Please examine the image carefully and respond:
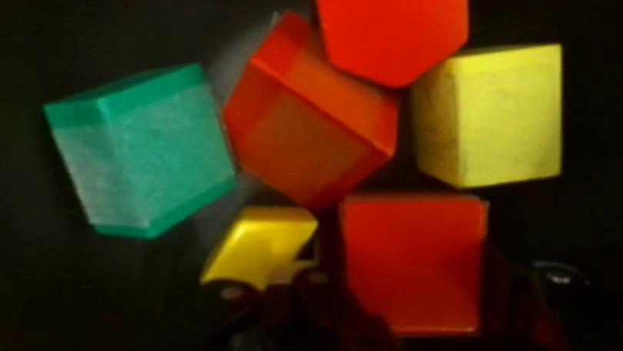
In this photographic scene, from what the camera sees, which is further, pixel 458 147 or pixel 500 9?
pixel 500 9

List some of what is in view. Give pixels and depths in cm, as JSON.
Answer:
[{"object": "yellow block", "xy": [504, 118], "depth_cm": 13.5}, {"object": "tilted red block", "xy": [308, 113], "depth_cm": 13.5}, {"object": "green block", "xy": [154, 156], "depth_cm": 13.1}, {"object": "six-sided red block", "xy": [392, 10], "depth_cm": 12.9}]

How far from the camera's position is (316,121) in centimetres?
13.6

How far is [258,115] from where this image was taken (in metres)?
0.14

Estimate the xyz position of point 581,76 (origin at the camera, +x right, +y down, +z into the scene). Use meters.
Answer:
(0.071, -0.026, 0.150)

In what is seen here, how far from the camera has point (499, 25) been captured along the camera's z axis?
15.8 centimetres

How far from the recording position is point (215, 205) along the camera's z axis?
169 millimetres

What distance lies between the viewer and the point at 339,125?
0.438 feet

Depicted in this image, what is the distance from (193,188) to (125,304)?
3.8cm

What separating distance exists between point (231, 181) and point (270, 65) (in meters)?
0.03

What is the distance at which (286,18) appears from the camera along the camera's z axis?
15.0 cm

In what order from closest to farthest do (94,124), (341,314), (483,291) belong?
(341,314) → (94,124) → (483,291)

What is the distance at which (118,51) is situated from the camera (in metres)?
0.14

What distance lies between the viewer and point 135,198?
0.13 metres

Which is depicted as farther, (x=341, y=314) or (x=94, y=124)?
(x=94, y=124)

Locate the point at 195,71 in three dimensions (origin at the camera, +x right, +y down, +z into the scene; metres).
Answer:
(-0.029, -0.026, 0.141)

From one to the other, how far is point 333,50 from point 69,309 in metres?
0.09

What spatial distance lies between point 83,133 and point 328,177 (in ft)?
0.20
